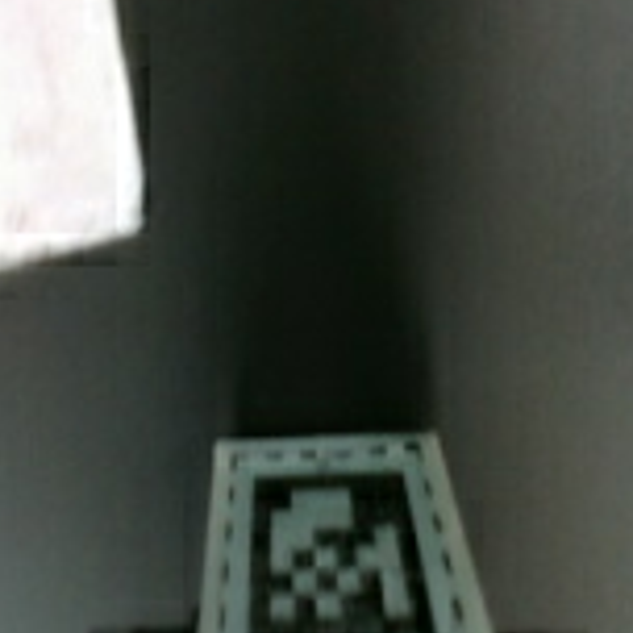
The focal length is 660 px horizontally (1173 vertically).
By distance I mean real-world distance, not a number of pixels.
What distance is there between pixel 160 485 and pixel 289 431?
0.063 feet

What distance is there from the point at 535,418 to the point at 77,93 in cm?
6.7

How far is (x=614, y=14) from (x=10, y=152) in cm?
7.7

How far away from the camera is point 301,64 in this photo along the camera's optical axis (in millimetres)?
83

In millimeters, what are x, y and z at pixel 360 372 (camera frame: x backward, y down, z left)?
(-92, 4, -6)

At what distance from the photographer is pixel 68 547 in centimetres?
9.5

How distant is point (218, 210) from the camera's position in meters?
0.086

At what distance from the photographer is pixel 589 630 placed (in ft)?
0.340

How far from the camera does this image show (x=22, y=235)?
0.085m

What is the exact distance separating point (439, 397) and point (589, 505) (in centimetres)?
2.5

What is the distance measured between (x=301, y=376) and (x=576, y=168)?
0.040 meters

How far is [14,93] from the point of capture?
81 mm

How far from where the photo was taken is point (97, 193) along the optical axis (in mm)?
84

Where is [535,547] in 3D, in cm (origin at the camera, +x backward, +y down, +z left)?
(-10.0, 1.9, -3.3)

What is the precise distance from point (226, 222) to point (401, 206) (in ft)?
0.076

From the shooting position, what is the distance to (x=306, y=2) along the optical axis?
0.081 metres

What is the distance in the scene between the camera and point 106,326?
88 millimetres

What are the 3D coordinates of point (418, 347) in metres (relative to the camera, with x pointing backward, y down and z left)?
(-0.092, 0.002, -0.014)
